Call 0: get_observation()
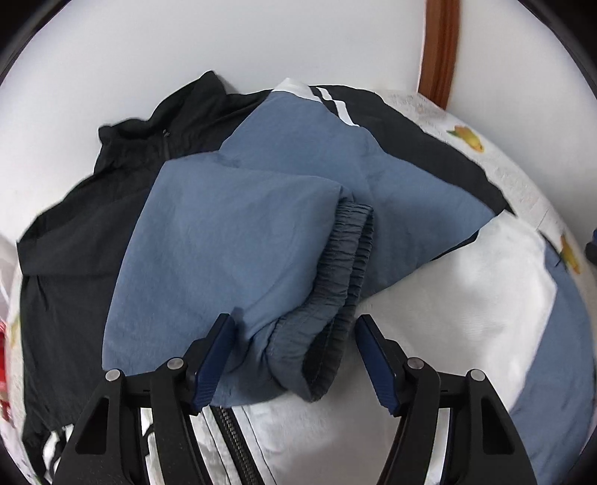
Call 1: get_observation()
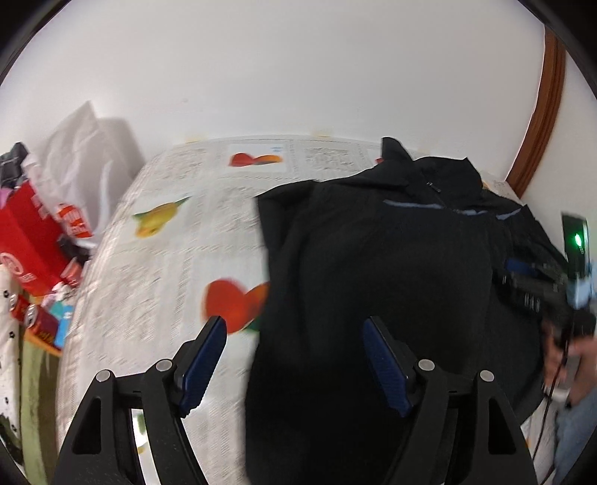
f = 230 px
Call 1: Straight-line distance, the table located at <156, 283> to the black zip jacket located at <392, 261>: 8.6 inches.
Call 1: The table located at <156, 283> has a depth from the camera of 7.5 inches.
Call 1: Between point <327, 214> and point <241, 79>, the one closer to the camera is point <327, 214>.
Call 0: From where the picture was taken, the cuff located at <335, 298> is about 3.6 inches away.
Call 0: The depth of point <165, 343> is 4.1 inches.
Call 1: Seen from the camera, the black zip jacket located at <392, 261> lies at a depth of 7.4 inches.
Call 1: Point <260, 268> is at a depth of 8.2 inches.
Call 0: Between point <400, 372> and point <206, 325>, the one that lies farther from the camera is point <206, 325>.
